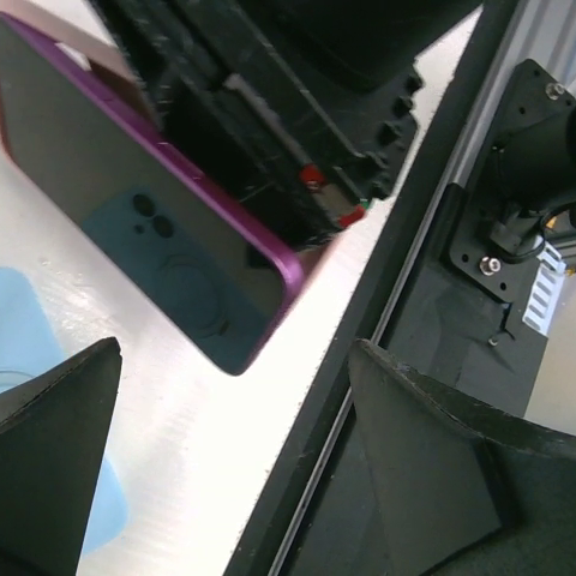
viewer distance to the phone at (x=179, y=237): 15.2 centimeters
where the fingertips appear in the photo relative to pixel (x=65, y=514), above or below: above
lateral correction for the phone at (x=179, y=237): left 1.8 centimeters
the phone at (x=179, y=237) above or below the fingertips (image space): above
